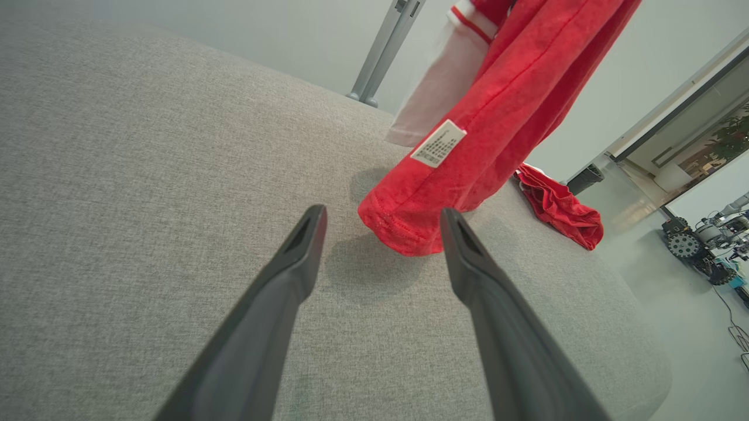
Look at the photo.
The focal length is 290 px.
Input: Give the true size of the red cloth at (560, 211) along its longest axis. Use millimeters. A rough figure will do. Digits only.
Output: 160
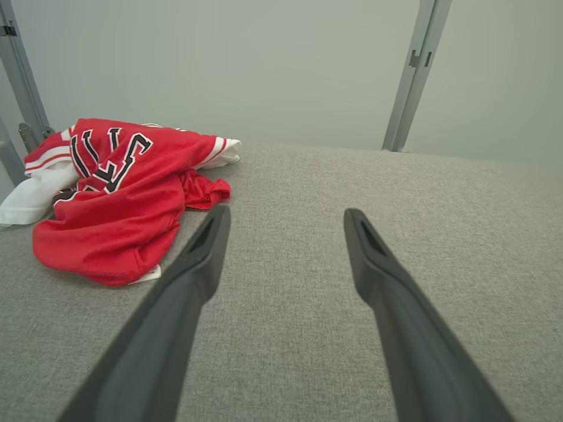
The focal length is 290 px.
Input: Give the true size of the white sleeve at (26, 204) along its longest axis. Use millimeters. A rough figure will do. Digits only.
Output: 88
